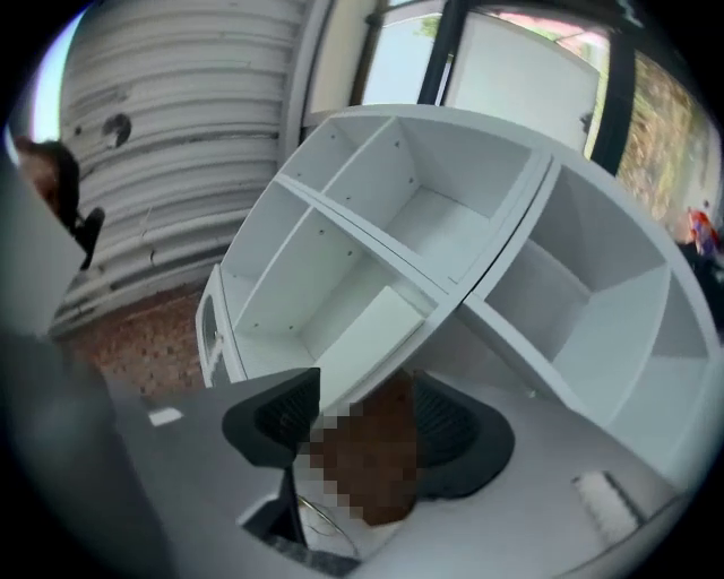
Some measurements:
farther of the surface at <508, 255> and the surface at <362, 255>: The surface at <362, 255>
the surface at <455, 300> z distance from camera: 17.2 cm
farther object (the surface at <225, 329> | the surface at <416, 270>): The surface at <225, 329>
camera range to the surface at <403, 240>: 47.4 cm
sensor-to-surface at <326, 391> distance: 19.7 cm
range the surface at <455, 300> to the surface at <508, 255>: 8.1 cm
straight-line distance the surface at <403, 240> to the surface at <225, 329>: 54.5 cm
